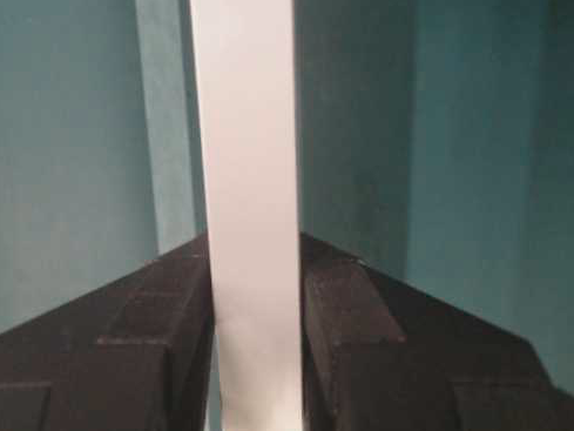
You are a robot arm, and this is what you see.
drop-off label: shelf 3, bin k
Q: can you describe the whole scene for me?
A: two dark, segmented gripper fingers come in from the lower left and lower right, on either side of a long pale piece that runs from the top to the bottom of the view. behind them is a blurry teal background with lighter and darker vertical bands.
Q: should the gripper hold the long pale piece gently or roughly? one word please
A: gently
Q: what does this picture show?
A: a long pale strip or bar runs up between two dark gripper fingers, with a blurry teal background behind it.
Q: Which is at a greater distance from the camera, the point located at <247, 98> or the spot at <480, 172>?
A: The spot at <480, 172>
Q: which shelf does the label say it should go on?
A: it should go on shelf 3.
